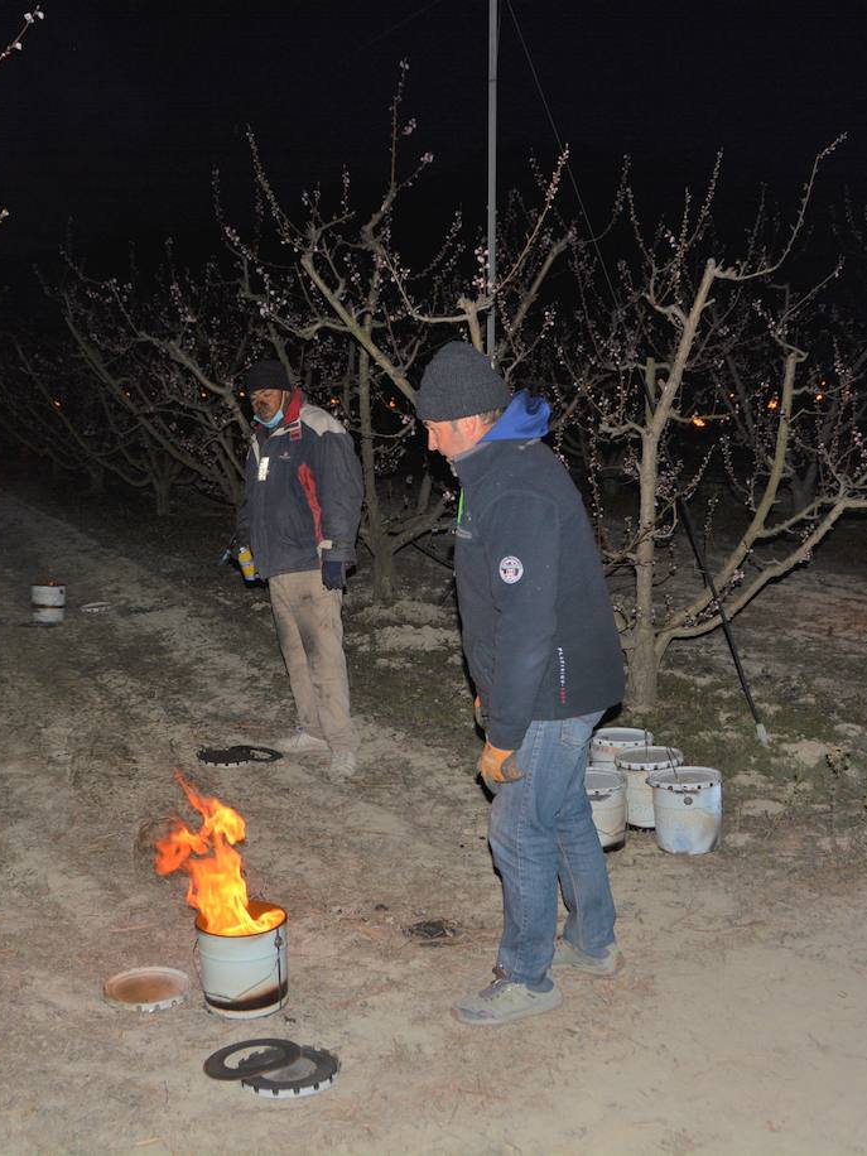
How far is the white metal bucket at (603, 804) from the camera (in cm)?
582.4
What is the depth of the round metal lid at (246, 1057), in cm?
418.0
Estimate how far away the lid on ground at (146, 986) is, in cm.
464.8
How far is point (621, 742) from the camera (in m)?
6.539
